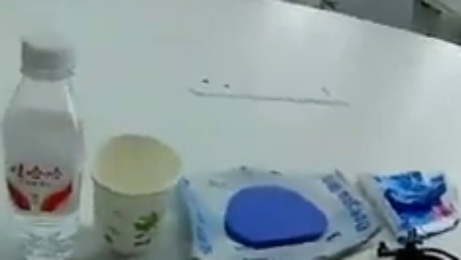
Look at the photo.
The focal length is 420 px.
(1) If the paper cup and the smaller blue packet at (x=412, y=201) were packed into a tray keeping their left-to-right order from the photo, which end would the smaller blue packet at (x=412, y=201) go in, right or left?
Solution: right
(2) For which would a laser rangefinder at the camera measure a longer light flight time: the paper cup or the smaller blue packet at (x=412, y=201)?
Solution: the smaller blue packet
(3) After a horizontal flip of the picture, would the smaller blue packet at (x=412, y=201) sit further to the right or left than the paper cup?
Solution: left
